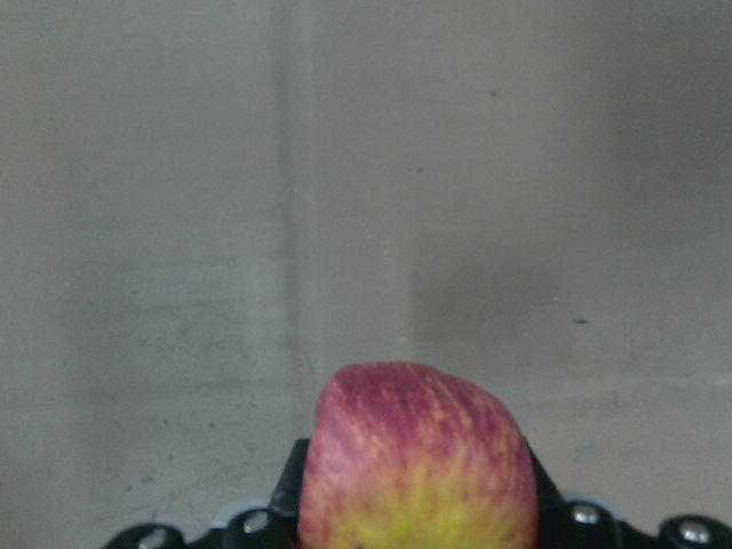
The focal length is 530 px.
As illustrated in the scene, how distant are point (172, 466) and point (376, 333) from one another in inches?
4.59

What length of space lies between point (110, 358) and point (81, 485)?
0.064 m

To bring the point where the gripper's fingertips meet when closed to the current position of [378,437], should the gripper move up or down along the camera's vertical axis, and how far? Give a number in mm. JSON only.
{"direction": "up", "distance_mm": 23}

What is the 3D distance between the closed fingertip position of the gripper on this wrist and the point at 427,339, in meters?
0.093

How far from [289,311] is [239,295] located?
0.025 m

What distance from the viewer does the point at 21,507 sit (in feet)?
0.834

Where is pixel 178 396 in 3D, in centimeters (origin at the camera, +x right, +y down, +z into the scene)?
(-9.2, 5.9, 25.0)

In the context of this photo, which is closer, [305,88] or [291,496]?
[291,496]

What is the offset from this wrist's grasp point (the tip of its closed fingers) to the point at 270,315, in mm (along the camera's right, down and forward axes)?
(-59, -39, 88)

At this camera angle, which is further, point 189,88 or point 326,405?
point 189,88

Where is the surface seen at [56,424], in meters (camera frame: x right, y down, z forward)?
(-0.152, 0.074, 0.252)

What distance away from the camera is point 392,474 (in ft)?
0.367

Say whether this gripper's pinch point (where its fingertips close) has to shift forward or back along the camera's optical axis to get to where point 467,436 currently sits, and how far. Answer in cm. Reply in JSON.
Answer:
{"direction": "back", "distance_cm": 4.2}

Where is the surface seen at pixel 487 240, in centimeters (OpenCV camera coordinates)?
(5.3, -1.4, 24.5)

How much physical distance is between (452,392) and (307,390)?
132 mm

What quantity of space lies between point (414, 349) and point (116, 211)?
15.4 cm

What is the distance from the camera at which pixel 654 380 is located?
245 millimetres

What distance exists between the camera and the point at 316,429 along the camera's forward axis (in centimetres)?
13.0

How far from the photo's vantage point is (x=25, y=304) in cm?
25.0

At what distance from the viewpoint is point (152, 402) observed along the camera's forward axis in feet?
0.822

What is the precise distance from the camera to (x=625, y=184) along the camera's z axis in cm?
24.2

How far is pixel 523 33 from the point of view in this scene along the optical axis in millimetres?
241

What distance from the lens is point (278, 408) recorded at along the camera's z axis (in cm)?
24.9

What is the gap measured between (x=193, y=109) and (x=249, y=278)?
83 millimetres

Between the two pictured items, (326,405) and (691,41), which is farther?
(691,41)
